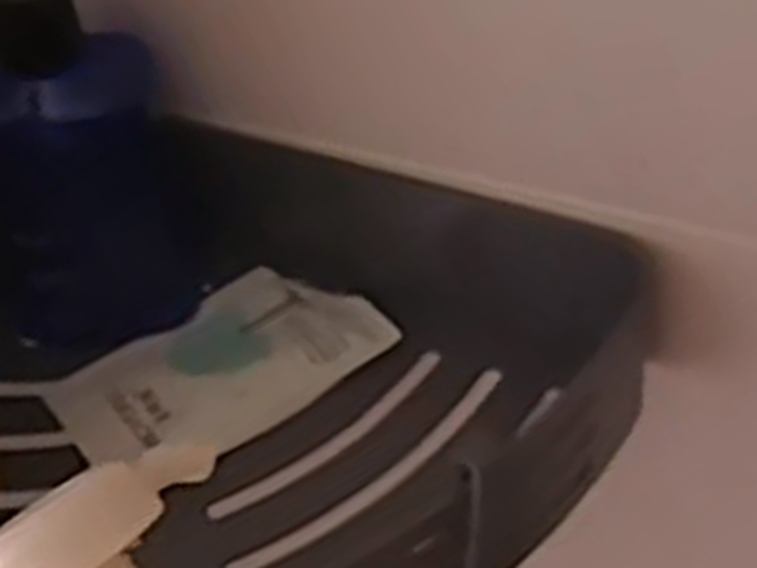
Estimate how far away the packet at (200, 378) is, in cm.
45.5
